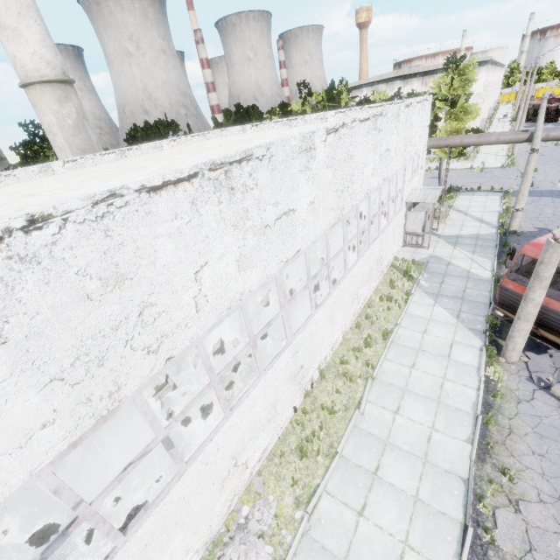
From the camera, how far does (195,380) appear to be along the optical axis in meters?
11.0

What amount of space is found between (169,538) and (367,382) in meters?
6.83

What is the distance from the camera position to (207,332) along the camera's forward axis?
540 centimetres

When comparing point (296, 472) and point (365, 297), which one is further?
point (365, 297)

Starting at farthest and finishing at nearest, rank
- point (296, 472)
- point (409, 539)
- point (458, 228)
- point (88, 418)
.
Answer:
point (458, 228) → point (296, 472) → point (409, 539) → point (88, 418)

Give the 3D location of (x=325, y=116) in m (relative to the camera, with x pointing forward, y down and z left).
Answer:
(20.86, -12.16, -3.36)

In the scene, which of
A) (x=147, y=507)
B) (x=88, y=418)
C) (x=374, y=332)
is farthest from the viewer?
(x=374, y=332)

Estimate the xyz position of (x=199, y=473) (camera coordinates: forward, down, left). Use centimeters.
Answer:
(593, 410, 169)

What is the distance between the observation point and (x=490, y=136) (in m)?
17.0

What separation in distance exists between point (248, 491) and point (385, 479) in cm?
362

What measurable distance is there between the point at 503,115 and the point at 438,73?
41834 mm

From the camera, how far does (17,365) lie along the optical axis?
3.08 meters

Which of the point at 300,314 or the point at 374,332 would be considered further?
the point at 300,314

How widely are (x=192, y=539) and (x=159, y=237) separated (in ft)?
21.7

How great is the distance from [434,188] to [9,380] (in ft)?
63.1

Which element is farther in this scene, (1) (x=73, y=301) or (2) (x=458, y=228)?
(2) (x=458, y=228)

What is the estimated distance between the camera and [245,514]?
7.08m

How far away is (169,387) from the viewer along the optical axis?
1086 centimetres

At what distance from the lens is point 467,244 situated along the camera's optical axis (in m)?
16.9

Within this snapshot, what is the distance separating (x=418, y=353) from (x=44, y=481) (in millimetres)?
10784

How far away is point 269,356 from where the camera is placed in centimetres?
1143

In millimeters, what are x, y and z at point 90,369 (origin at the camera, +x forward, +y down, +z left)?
(3725, 1193, 2520)

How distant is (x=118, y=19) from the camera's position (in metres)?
77.6
